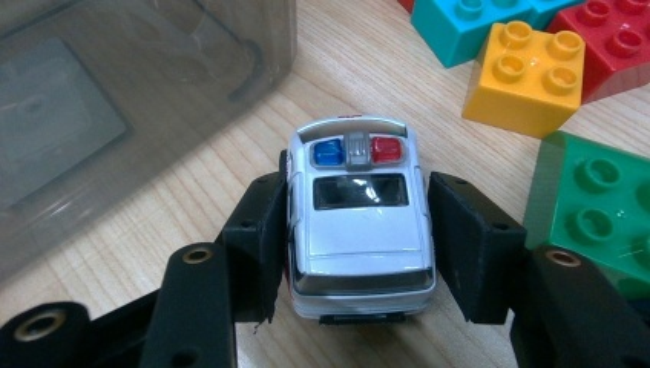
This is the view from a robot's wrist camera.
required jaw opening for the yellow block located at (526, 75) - 0.033 m
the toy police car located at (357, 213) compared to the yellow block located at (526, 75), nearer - the toy police car
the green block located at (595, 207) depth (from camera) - 0.086 m
